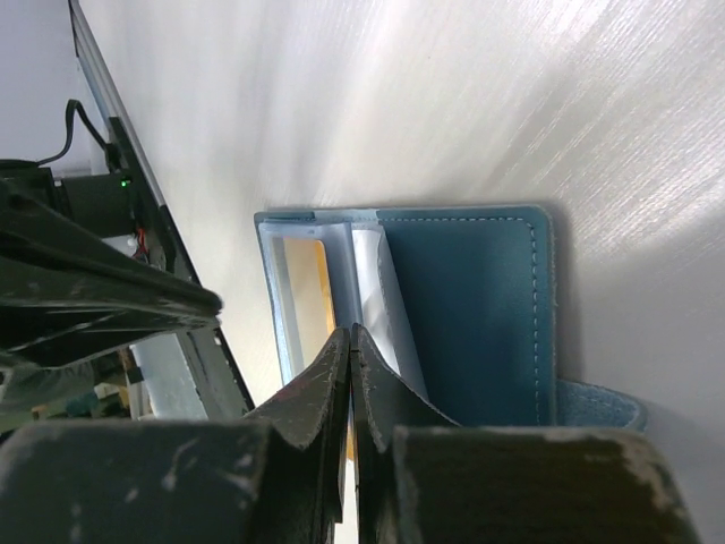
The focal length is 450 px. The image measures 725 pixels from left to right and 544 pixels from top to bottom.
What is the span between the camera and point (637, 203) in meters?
0.082

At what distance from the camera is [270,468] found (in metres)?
0.032

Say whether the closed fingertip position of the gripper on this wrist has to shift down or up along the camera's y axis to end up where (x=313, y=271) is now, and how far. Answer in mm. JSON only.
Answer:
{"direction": "up", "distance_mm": 22}

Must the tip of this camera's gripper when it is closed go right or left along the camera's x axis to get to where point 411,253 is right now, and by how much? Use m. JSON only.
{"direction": "right", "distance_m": 0.018}

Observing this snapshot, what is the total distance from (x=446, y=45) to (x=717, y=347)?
86mm

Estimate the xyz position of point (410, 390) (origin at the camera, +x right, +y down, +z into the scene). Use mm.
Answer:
(10, 24, 93)

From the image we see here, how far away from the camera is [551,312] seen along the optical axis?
0.100m

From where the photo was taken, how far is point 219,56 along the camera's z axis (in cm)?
22.2

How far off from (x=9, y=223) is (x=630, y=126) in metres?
0.185

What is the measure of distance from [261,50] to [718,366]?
18.7cm

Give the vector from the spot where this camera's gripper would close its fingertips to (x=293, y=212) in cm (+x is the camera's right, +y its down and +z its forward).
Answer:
(-2.6, -4.7, 4.2)

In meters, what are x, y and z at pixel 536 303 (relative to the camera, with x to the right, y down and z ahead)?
(0.040, 0.006, 0.102)

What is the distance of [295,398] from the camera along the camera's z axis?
0.286ft

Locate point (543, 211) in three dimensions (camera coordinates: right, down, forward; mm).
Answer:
(39, -14, 96)

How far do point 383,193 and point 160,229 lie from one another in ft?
1.028

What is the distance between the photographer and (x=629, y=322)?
0.088 m

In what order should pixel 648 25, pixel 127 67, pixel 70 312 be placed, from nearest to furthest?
pixel 648 25 → pixel 70 312 → pixel 127 67

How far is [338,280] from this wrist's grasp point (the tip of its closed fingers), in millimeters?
21

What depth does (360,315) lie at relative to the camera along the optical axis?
5.92 inches

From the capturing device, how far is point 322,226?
0.162 metres

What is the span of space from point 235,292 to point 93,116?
47.1 centimetres

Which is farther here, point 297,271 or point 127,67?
point 127,67

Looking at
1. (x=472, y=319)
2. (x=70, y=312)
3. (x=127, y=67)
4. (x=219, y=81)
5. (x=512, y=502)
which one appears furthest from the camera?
(x=127, y=67)

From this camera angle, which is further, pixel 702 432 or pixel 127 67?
pixel 127 67

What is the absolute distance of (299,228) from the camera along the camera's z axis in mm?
176

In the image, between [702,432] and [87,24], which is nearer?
[702,432]

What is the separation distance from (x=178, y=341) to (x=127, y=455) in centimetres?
46.5
